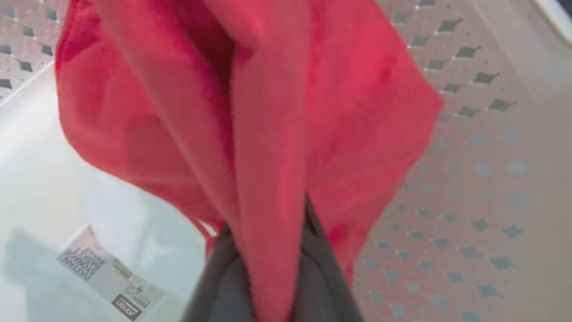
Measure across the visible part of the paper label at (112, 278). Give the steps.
Real span ~ 5.9 cm
Opposite edges: (71, 241), (150, 312)
Apparent span = sqrt((150 - 71)**2 + (312 - 241)**2) = 106 px
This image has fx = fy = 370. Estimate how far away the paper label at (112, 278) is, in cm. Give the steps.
Depth = focal length * real span / apparent span = 370 * 5.9 / 106 = 20.6 cm
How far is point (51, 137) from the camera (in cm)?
19.0
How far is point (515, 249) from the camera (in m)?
0.149
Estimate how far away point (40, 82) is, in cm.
16.7
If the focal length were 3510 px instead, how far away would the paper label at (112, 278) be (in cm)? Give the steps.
Depth = focal length * real span / apparent span = 3510 * 5.9 / 106 = 195.4 cm
